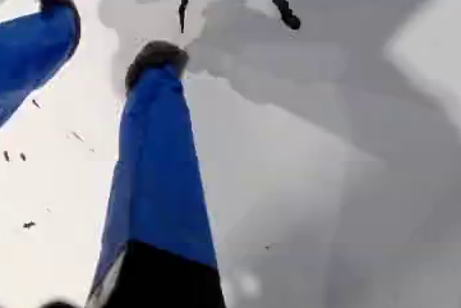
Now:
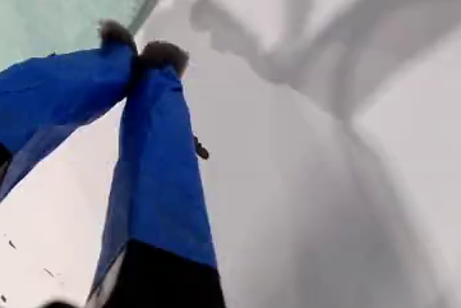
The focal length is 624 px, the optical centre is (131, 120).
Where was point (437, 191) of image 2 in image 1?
out of view
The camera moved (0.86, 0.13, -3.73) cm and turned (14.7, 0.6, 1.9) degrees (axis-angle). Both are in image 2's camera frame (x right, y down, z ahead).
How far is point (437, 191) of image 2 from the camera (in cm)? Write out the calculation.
Match in image 1: out of view, so can't triangulate
Depth: about 18.6 cm
